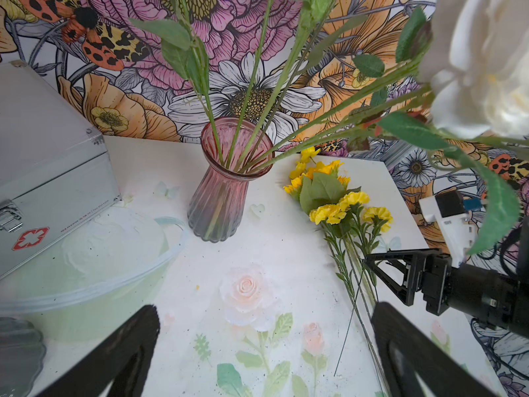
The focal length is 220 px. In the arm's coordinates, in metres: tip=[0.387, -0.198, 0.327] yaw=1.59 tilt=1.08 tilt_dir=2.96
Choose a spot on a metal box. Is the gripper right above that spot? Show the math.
Metal box: at (25, 154)
Going straight down, the gripper lands at: (196, 340)
Offset right in the image: about -0.225 m
Offset up in the image: about 0.160 m
Image right, in the arm's axes = (cos(yaw), sin(yaw)) = (cos(1.59), sin(1.59)) = (-0.019, 1.000)
Image up, in the arm's axes = (-sin(yaw), cos(yaw)) = (-1.000, -0.019)
Move = offset right * image right + offset up * image up = -0.225 * (-0.019, 1.000) + 0.160 * (-1.000, -0.019) = (-0.156, -0.228) m
New position = tip + move = (0.387, -0.198) + (-0.156, -0.228) = (0.231, -0.426) m
Length of the move = sqrt((-0.156)^2 + (-0.228)^2) = 0.276 m
Lined up (within 0.02 m)? 0.276 >= 0.02, so no
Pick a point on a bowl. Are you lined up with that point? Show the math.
Bowl: at (77, 262)
Going straight down, the gripper lands at: (196, 340)
Offset right in the image: about -0.195 m
Offset up in the image: about 0.096 m
Image right, in the arm's axes = (cos(yaw), sin(yaw)) = (cos(1.59), sin(1.59)) = (-0.019, 1.000)
Image up, in the arm's axes = (-sin(yaw), cos(yaw)) = (-1.000, -0.019)
Move = offset right * image right + offset up * image up = -0.195 * (-0.019, 1.000) + 0.096 * (-1.000, -0.019) = (-0.092, -0.197) m
New position = tip + move = (0.387, -0.198) + (-0.092, -0.197) = (0.295, -0.395) m
Length of the move = sqrt((-0.092)^2 + (-0.197)^2) = 0.217 m
Lined up (within 0.02 m)? 0.217 >= 0.02, so no
